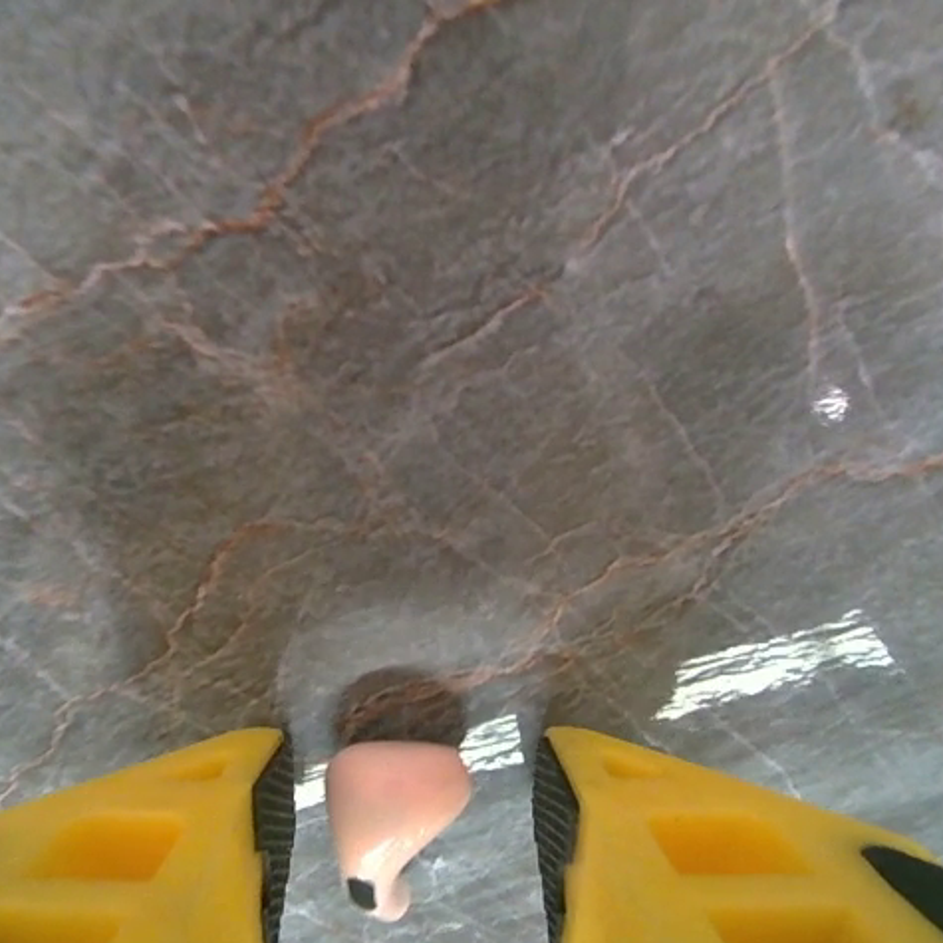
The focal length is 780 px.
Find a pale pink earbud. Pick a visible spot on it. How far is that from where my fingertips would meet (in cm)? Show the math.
Where the fingertips would meet: at (416, 761), depth ≈ 9.3 cm
Pale pink earbud: at (394, 793), depth ≈ 8.6 cm
Forward = object depth − fingertip depth = 8.6 − 9.3 = -0.7 cm
Right of the fingertips ≈ -0.2 cm
Down from the fingertips ≈ 0.1 cm
Straight-line distance = √(forward² + right² + down²) = √((-0.7)² + (-0.2)² + 0.1²) = 0.7 cm
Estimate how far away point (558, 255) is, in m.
0.064
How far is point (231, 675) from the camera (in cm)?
8.7
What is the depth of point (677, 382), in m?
0.069
